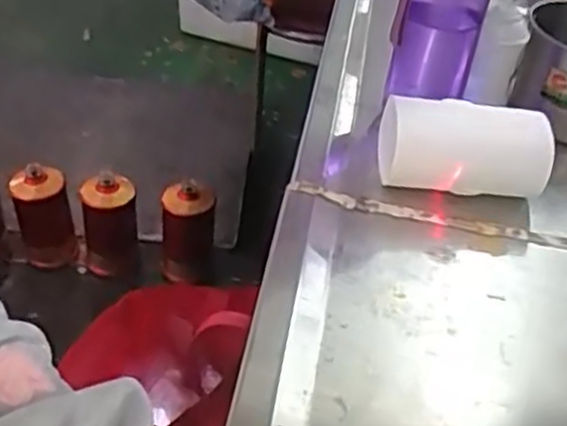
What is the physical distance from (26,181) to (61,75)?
80.3 centimetres

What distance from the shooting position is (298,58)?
215.1 centimetres

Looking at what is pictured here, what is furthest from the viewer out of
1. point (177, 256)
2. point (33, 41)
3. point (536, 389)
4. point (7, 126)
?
point (33, 41)

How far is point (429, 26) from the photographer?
2.046 feet

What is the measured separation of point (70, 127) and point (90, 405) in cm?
156.9

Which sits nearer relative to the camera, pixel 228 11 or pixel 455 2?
pixel 455 2

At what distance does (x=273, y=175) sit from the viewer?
1.96 metres

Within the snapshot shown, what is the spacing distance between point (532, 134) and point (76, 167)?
133.6 cm

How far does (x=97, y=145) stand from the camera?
67.81 inches

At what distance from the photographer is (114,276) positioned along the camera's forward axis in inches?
52.68

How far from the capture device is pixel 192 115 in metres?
1.78

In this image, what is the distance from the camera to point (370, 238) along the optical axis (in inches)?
22.40

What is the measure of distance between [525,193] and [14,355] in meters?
0.43

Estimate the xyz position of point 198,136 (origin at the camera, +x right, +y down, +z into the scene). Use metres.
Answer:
(-0.187, -0.168, 1.662)

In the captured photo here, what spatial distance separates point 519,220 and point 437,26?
179 mm

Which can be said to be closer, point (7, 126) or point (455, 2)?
point (455, 2)

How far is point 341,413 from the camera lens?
42.9 cm

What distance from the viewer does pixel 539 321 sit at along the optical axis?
19.95 inches

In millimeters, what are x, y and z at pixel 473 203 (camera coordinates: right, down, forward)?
(156, -8, 609)

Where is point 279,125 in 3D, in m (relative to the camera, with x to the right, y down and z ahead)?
(-0.010, -0.228, 1.960)

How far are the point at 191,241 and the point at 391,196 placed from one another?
2.308 feet

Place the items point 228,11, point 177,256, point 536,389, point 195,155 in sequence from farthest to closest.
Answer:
1. point 195,155
2. point 228,11
3. point 177,256
4. point 536,389

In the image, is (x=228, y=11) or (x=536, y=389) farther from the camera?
(x=228, y=11)
